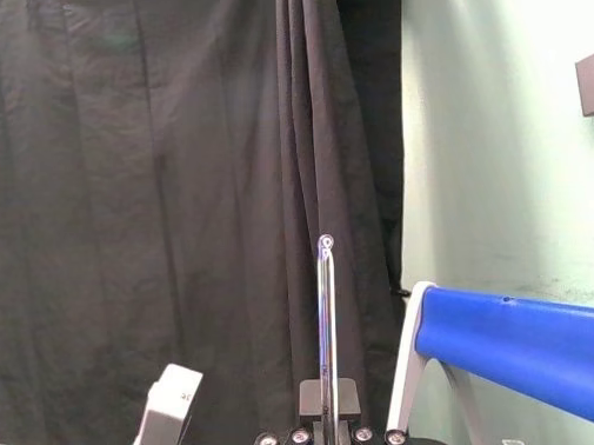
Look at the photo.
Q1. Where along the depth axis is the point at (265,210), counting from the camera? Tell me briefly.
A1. The point at (265,210) is at a depth of 115.9 cm.

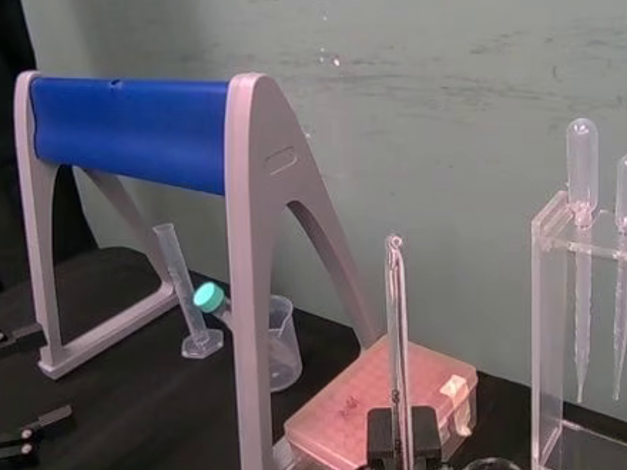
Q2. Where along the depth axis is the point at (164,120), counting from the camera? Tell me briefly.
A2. The point at (164,120) is at a depth of 38.1 cm.

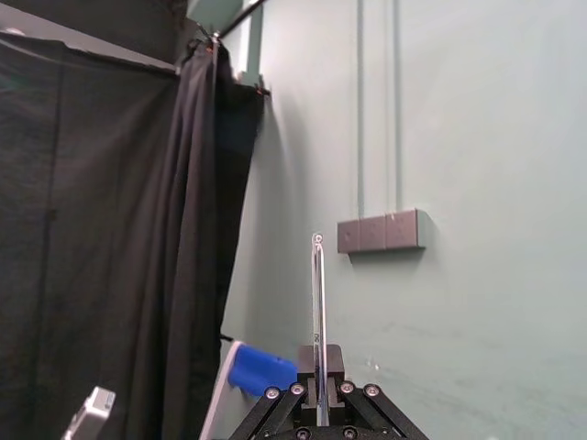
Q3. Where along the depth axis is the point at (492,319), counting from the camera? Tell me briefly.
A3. The point at (492,319) is at a depth of 68.8 cm.

